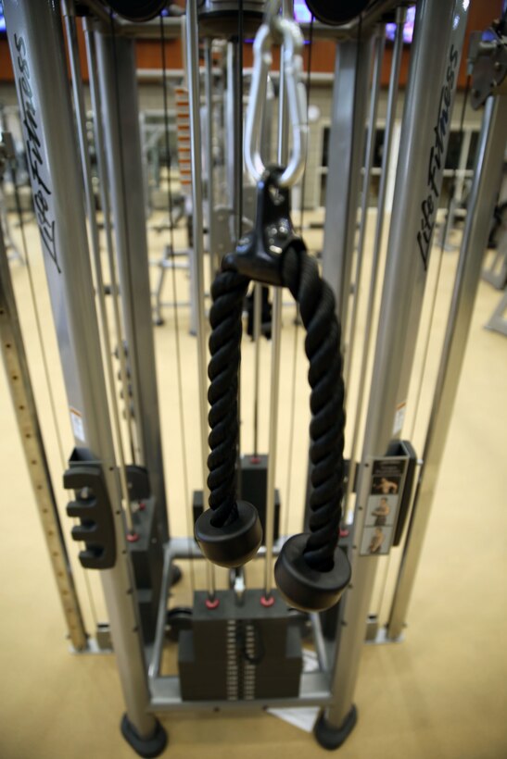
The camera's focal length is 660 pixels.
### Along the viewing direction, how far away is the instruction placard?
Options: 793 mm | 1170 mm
1170 mm

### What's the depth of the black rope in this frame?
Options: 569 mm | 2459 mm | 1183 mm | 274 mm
569 mm

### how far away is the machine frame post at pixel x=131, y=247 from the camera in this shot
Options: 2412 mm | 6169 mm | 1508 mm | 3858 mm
1508 mm

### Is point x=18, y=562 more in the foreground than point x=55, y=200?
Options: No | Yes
No

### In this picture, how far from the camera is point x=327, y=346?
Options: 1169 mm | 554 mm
554 mm

